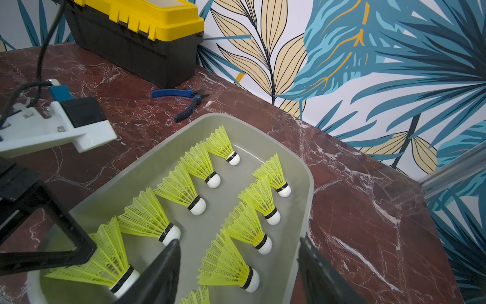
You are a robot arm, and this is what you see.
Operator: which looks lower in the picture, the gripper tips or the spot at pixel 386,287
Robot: The spot at pixel 386,287.
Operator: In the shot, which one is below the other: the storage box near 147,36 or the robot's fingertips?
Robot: The robot's fingertips.
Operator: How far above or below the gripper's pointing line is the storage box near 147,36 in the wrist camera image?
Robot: Up by 12.9 centimeters.
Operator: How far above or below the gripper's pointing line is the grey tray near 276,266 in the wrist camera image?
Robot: Down by 16.6 centimeters.
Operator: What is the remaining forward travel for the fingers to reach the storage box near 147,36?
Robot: 37.0 centimeters.
